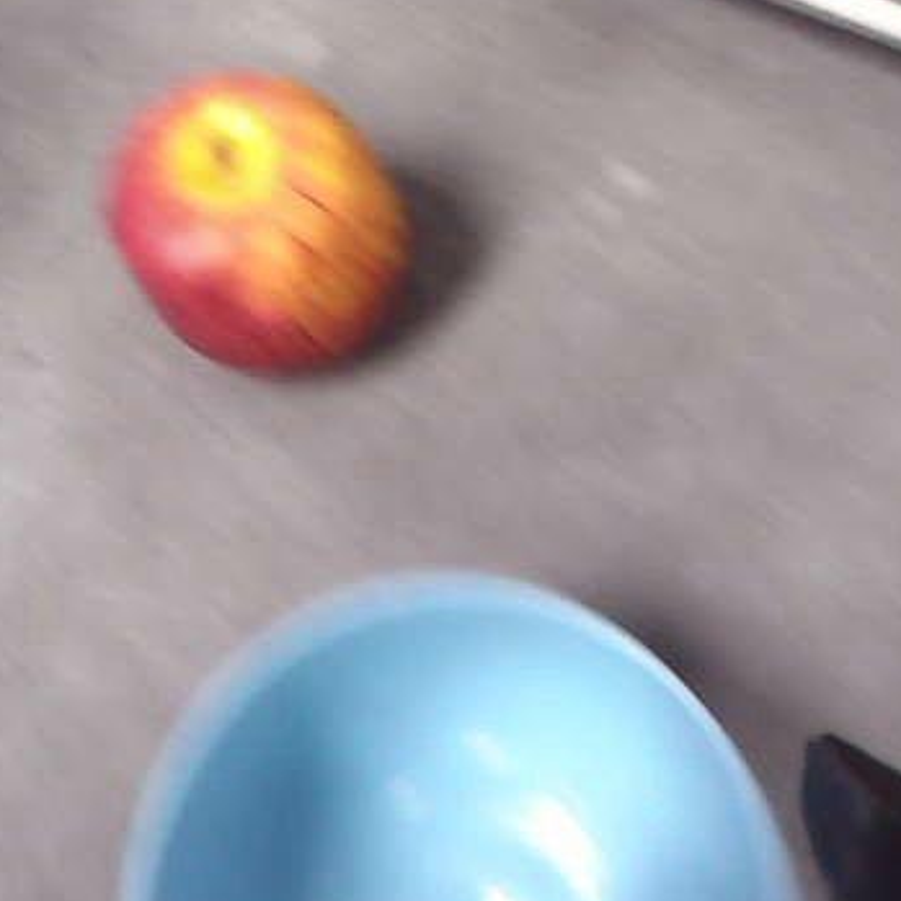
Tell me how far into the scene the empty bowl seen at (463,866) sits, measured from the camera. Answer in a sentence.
The photo places the empty bowl seen at (463,866) at a depth of 10.3 inches.

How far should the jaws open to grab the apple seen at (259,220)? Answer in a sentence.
For the apple seen at (259,220), the width is 2.7 inches.

